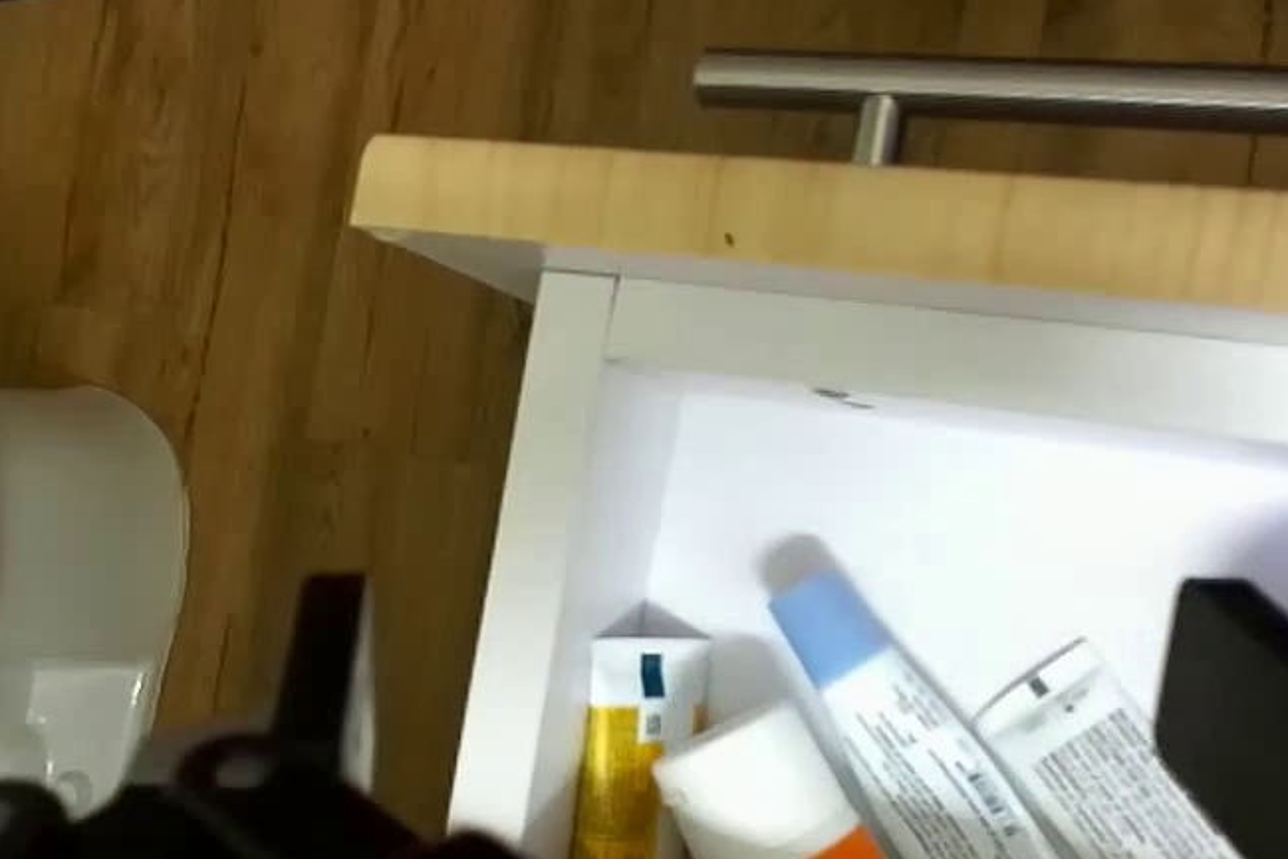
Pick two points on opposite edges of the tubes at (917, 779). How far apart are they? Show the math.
Real span ≈ 2.5 cm
Opposite edges: (874, 807), (979, 740)
Span in pixels = √((979 − 874)² + (807 − 740)²) = 125 px
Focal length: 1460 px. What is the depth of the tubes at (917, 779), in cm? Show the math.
Depth = focal length × real span ÷ span in pixels = 1460 × 2.5 ÷ 125 = 29.2 cm
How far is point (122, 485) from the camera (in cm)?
123.9
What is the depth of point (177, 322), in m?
1.300
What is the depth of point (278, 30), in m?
1.279
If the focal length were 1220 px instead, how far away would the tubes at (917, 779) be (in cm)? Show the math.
Depth = focal length × real span ÷ span in pixels = 1220 × 2.5 ÷ 125 = 24.4 cm
